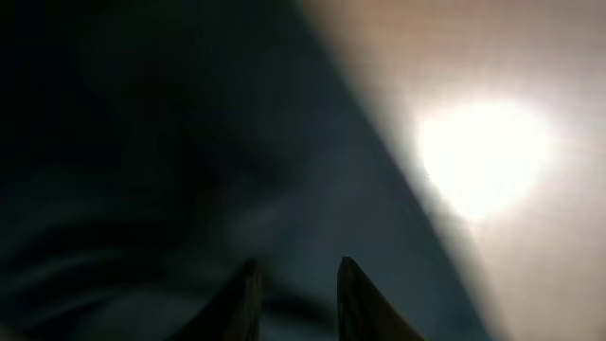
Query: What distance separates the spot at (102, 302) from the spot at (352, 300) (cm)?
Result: About 12.5 cm
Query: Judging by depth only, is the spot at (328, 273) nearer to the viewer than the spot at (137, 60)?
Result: No
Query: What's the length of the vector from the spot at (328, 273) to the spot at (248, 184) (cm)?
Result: About 5.6 cm
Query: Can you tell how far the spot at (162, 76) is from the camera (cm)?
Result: About 11.2 cm
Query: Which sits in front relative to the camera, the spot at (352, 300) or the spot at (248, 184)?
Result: The spot at (352, 300)
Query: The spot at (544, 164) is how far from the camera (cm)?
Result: About 12.2 cm
